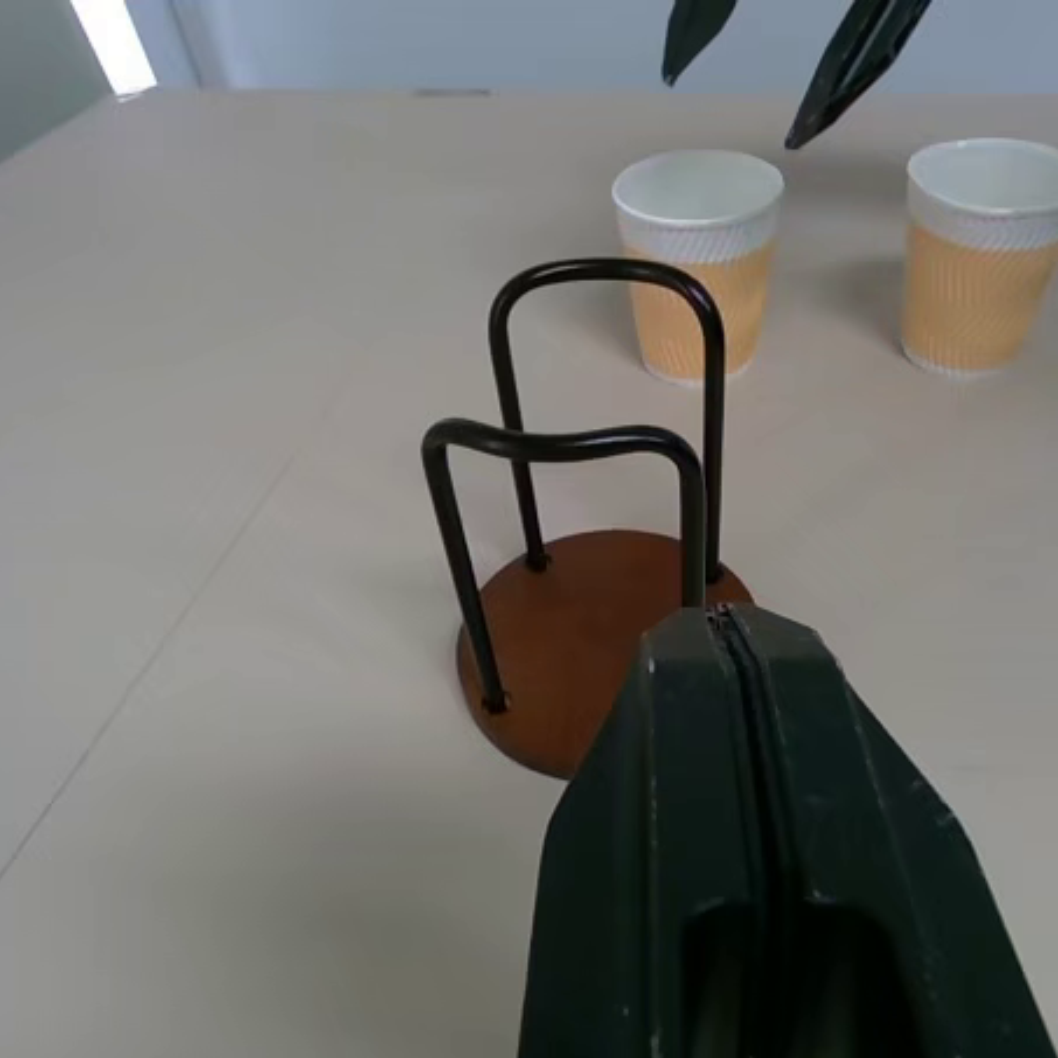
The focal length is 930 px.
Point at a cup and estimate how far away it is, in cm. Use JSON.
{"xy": [998, 181], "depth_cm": 40.0}
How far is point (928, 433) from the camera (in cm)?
38.8
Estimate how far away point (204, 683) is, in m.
0.323
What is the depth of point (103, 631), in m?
0.344
